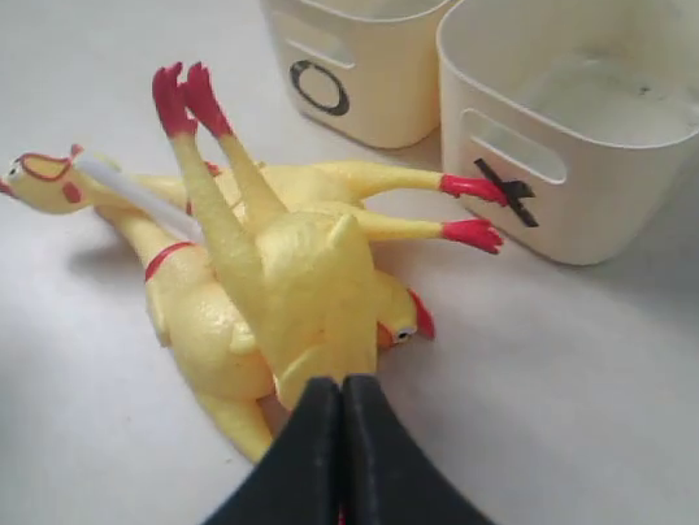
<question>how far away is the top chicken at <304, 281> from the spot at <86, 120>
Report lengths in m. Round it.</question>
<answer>~0.39 meters</answer>
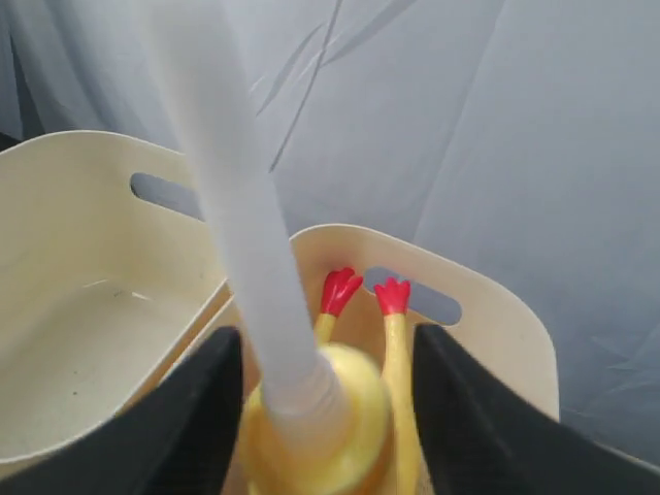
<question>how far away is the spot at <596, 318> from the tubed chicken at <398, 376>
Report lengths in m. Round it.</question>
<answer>~0.29 meters</answer>
